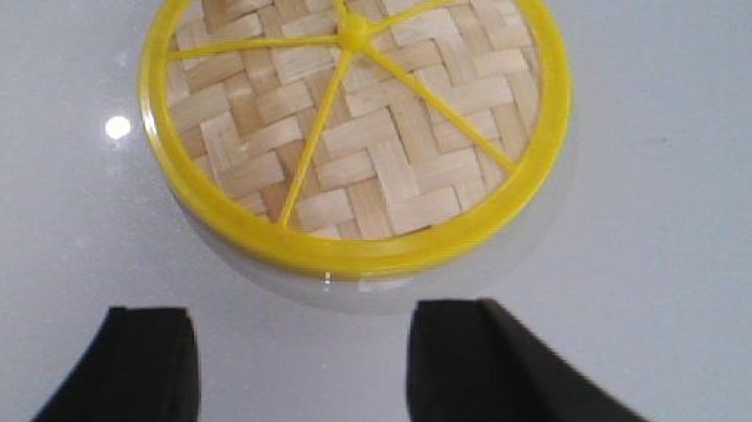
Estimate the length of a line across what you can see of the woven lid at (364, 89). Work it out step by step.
Real span ≈ 21.5 cm
Edges: (149, 133), (562, 50)
Apparent span = √((562 − 149)² + (133 − 50)²) = 421 px
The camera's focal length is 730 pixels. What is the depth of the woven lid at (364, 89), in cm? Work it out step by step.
Distance from the camera = focal length × real span ÷ apparent span = 730 × 21.5 ÷ 421 = 37.3 cm
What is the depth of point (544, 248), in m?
0.349
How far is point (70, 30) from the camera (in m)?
0.413
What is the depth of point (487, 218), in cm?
33.6
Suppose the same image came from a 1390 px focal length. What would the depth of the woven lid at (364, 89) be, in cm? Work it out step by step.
Distance from the camera = focal length × real span ÷ apparent span = 1390 × 21.5 ÷ 421 = 71.0 cm
